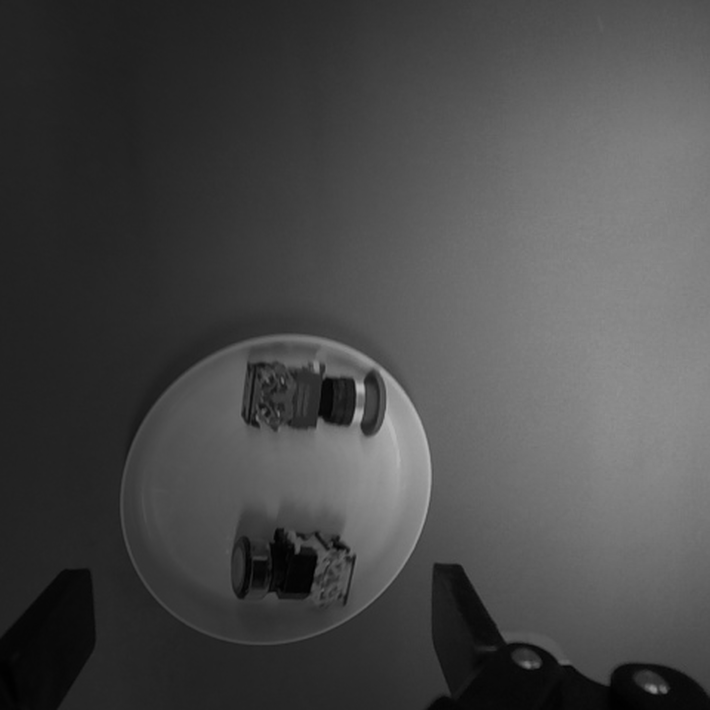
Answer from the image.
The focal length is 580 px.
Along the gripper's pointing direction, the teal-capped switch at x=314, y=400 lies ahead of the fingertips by 156 millimetres.
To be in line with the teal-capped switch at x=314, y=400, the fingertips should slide 17 millimetres right.
